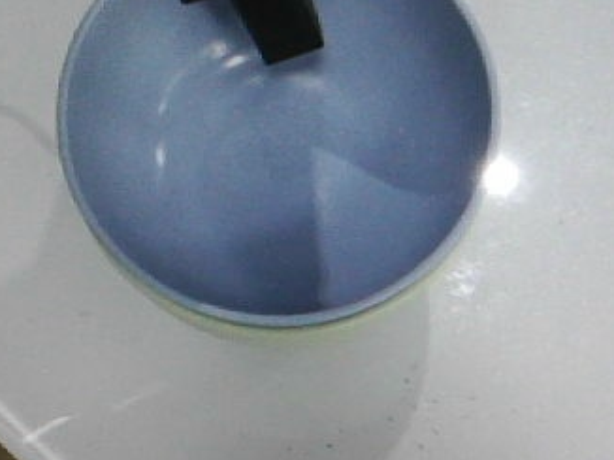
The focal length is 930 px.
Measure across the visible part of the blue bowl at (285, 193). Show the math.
Actual size ≈ 13.3 cm
Edge pixels: (59, 131), (490, 131)
Size in pixels = 490 − 59 = 431 px
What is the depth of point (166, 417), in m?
0.330
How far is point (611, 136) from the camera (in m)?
0.369
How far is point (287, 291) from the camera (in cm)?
32.7
